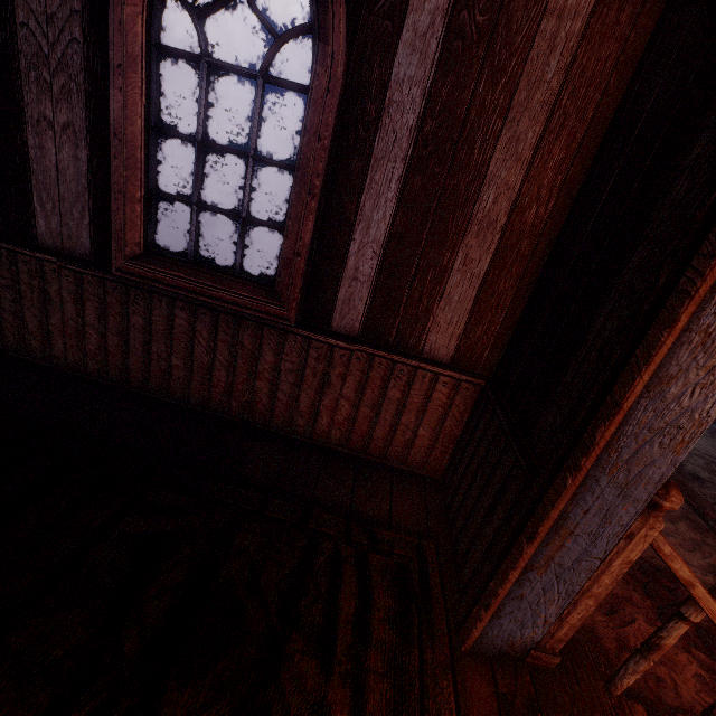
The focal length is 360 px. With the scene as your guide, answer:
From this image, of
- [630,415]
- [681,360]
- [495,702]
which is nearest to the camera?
[681,360]

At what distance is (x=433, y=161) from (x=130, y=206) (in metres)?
1.76

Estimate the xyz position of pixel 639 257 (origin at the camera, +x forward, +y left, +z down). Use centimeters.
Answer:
(128, -101, -36)

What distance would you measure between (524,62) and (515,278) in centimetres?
103

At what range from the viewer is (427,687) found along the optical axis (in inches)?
56.3

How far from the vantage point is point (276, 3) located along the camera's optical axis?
5.33 metres

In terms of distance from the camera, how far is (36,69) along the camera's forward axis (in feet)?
6.40

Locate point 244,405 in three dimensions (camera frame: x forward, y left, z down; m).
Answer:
(2.58, 0.82, 0.34)

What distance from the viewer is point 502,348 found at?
2.25 metres

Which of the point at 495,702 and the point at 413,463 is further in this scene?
the point at 413,463

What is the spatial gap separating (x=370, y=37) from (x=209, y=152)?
459 cm

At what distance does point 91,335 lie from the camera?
2.50 meters

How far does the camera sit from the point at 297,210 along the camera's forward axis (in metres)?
2.01

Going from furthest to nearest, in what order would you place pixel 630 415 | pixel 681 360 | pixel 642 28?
pixel 642 28, pixel 630 415, pixel 681 360

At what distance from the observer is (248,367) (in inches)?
96.7

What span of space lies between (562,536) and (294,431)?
1781 mm

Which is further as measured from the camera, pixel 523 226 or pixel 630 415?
pixel 523 226

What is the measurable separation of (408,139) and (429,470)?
2.12 meters

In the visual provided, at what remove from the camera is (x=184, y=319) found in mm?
2375

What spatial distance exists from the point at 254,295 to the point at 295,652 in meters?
1.79

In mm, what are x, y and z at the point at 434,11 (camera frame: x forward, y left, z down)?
(1677, -359, -1622)

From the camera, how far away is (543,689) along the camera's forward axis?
4.94ft
